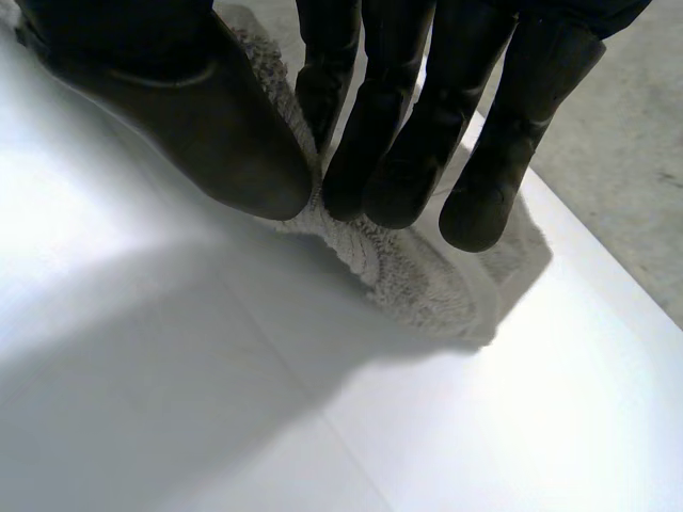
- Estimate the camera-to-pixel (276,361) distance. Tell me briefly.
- It's about 6.6 in away.
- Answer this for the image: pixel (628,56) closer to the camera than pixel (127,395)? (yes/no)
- no
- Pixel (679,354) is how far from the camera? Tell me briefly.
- Around 18.5 in.
